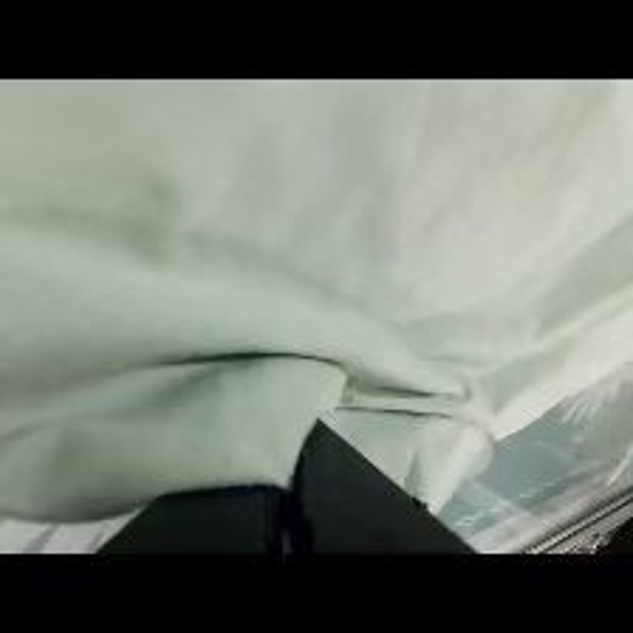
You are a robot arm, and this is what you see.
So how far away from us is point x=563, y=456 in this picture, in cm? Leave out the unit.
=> 44.0
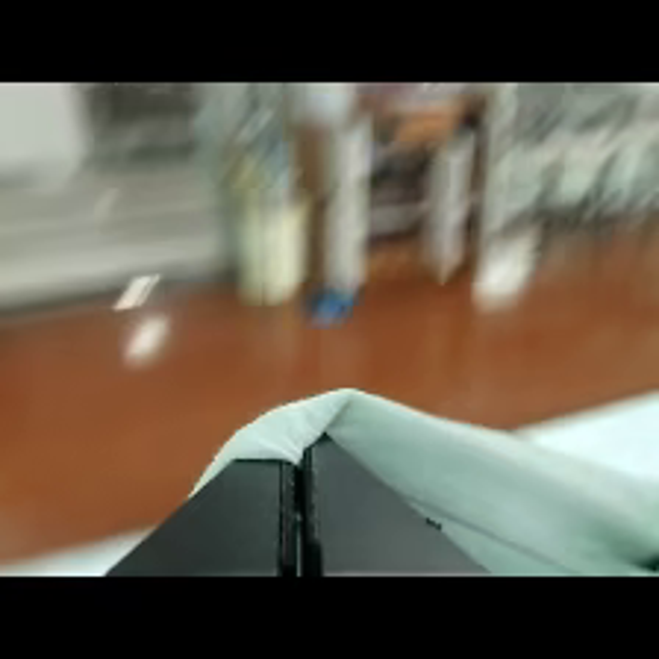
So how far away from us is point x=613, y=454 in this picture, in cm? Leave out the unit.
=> 110.7
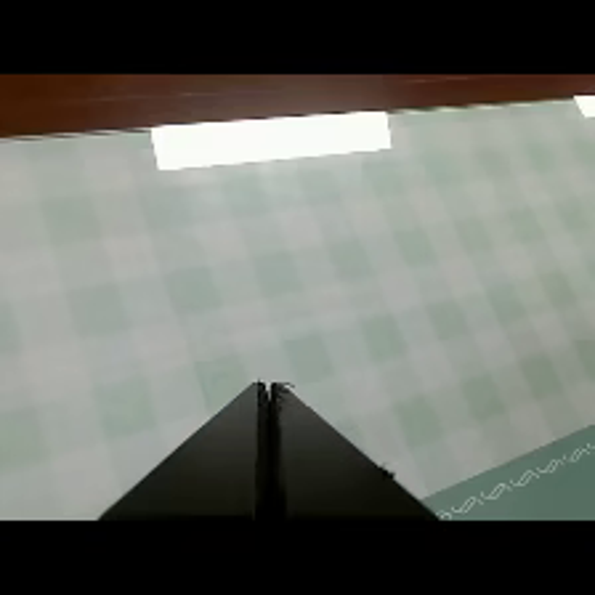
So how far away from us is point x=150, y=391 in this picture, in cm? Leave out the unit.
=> 46.3
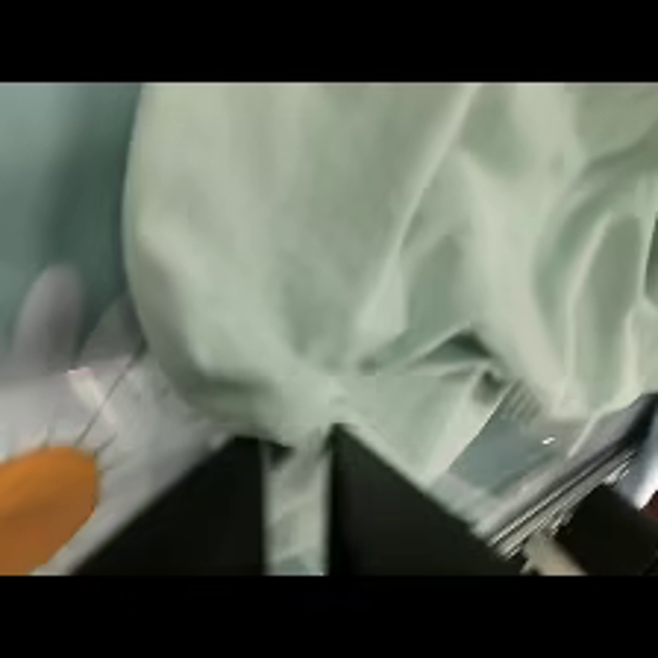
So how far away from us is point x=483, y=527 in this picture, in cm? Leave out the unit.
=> 48.2
